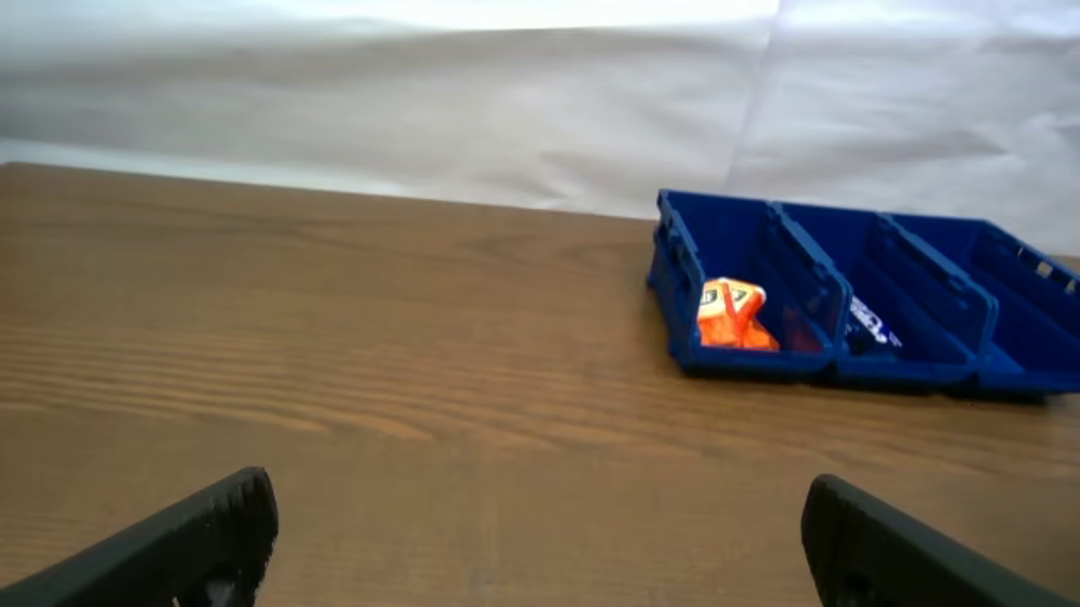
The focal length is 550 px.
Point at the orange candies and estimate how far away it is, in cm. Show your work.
Pixel: (731, 317)
Edges: (738, 280), (738, 348)
Size in the image = 348 − 280 = 68 px
True size ≈ 5.1 cm
Depth = focal length × true size ÷ size in the image = 550 × 5.1 ÷ 68 = 41.2 cm
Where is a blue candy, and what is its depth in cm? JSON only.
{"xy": [871, 324], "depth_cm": 41.0}
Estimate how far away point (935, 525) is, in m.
0.297
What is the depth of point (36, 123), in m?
0.585
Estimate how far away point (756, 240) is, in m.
0.471
